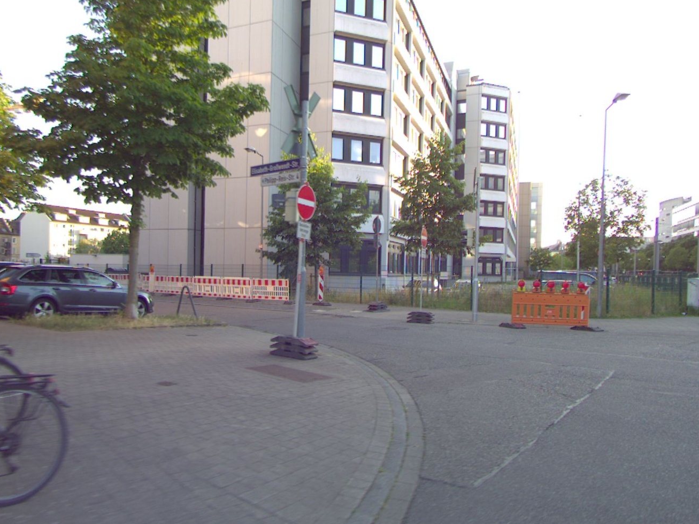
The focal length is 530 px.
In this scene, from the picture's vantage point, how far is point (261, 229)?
1060 inches

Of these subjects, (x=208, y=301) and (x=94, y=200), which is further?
(x=208, y=301)

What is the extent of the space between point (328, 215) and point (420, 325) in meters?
14.9

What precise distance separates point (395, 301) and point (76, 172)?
14.7 m

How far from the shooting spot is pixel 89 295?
13.5m

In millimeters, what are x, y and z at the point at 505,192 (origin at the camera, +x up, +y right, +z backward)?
(8217, 19002, -69183)

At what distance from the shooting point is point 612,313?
20.0 metres

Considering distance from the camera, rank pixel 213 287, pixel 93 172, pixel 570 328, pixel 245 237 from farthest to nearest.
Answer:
pixel 245 237 → pixel 213 287 → pixel 570 328 → pixel 93 172

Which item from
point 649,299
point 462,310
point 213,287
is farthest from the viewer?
point 213,287

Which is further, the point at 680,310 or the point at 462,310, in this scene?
the point at 680,310

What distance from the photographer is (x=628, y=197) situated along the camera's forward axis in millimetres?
22729

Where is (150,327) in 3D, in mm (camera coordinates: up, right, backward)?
(-1425, -4516, -11533)

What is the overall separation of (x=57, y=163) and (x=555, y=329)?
1322cm

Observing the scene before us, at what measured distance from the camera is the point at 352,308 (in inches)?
808

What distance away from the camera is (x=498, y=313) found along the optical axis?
19188mm

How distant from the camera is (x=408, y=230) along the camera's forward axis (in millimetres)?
24681

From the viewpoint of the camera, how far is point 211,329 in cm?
1210

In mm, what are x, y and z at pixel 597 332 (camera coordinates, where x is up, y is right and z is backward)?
(-1771, 6330, -14641)

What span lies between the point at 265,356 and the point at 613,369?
5536 millimetres

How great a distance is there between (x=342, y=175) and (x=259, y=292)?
519 inches

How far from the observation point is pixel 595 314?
1960 centimetres

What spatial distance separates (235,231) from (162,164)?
70.3 feet

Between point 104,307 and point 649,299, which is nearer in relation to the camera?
point 104,307
